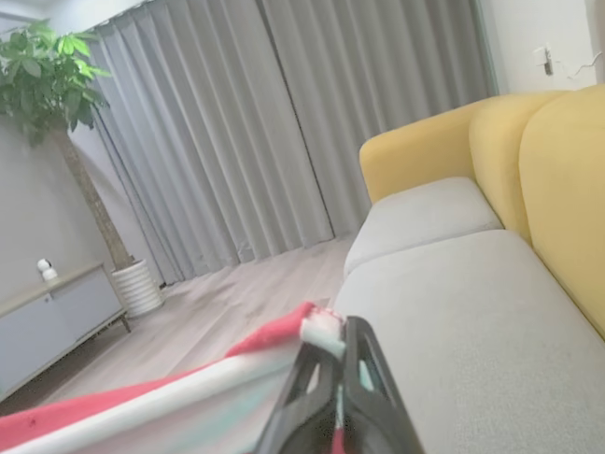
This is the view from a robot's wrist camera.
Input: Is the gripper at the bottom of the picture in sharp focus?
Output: No, the gripper looks somewhat blurry.
Input: Camera distance of the potted plant @ (35,90)?
Output: Around 3.2 m.
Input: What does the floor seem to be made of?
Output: The floor seems to be made of wood or wood-look planks.
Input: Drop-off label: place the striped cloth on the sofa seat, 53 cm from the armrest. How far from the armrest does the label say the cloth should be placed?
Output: The label says 53 cm from the armrest.
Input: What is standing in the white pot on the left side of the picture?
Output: It is a tall plant with a bare trunk and green leaves at the top.
Input: Now find how far the surface at (94,35) is from the surface at (487,8).
Output: Just about 2.7 m.
